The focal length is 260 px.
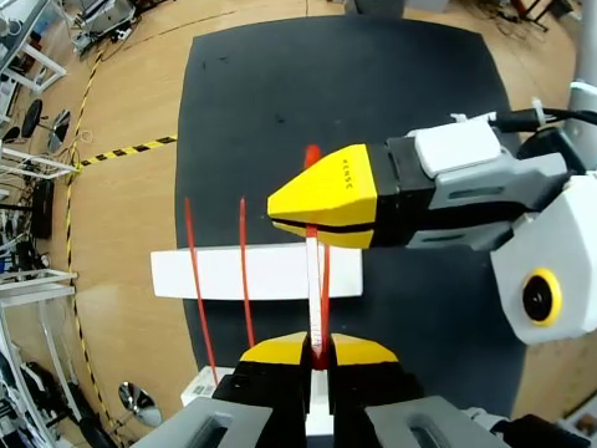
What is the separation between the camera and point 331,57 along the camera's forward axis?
421mm

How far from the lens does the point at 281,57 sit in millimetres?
429

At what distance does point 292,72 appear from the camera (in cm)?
42.5

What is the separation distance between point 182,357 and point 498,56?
276.9 cm

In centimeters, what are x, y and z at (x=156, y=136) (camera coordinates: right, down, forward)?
(-81.4, -48.6, 127.7)

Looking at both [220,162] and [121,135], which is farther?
[121,135]

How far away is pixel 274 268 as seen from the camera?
306mm

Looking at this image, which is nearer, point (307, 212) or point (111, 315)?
point (307, 212)

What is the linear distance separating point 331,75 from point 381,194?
0.42 metres

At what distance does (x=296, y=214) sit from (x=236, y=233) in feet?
1.09

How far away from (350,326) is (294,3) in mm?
1777

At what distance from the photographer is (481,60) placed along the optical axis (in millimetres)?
393

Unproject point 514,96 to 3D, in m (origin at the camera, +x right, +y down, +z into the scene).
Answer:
(1.374, -0.839, 1.126)

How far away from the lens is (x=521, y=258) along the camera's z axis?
0.10 metres

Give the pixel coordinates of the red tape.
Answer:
[315,286]

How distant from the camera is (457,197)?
0.09 meters

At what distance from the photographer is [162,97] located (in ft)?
4.22

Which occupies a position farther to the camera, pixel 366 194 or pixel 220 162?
pixel 220 162
